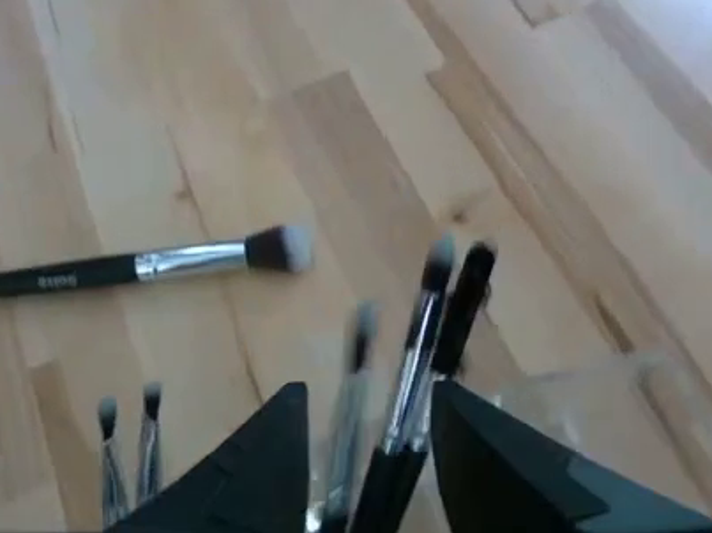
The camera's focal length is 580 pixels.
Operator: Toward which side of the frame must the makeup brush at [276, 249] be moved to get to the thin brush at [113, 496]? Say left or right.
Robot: left
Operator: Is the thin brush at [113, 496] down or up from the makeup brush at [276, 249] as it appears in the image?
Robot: down
